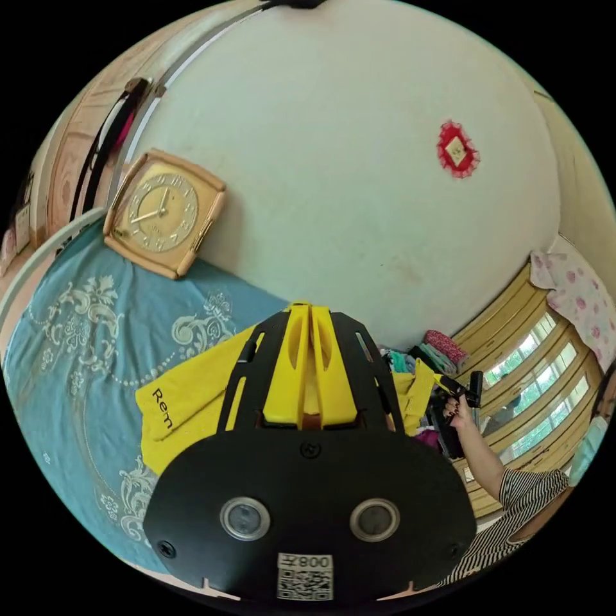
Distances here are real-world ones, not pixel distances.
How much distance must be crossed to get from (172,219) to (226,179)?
0.803 ft

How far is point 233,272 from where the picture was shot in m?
0.798

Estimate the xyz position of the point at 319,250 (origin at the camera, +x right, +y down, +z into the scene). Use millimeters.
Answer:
(42, -282, 783)

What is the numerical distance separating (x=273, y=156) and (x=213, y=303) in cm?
59.1

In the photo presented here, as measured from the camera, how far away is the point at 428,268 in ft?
2.993

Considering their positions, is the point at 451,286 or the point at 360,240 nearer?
the point at 360,240

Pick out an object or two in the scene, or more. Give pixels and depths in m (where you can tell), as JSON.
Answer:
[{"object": "blue patterned bedspread", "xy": [76, 339]}, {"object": "yellow short-sleeve shirt", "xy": [186, 405]}, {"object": "square wooden clock", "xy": [163, 212], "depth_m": 0.466}]

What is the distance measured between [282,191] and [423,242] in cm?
73.1

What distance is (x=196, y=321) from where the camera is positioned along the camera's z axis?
1.778 ft

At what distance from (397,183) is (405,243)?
304mm

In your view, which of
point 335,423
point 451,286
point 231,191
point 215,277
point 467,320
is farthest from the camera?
point 467,320

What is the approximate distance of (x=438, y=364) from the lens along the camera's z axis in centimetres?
114.4

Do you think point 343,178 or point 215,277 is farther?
point 215,277

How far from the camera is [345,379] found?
74 mm

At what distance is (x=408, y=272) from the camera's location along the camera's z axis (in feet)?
3.013

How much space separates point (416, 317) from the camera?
3.990ft

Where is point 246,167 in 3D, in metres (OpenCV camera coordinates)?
(-0.229, -0.529, 0.504)

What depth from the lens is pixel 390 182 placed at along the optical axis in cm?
58.3
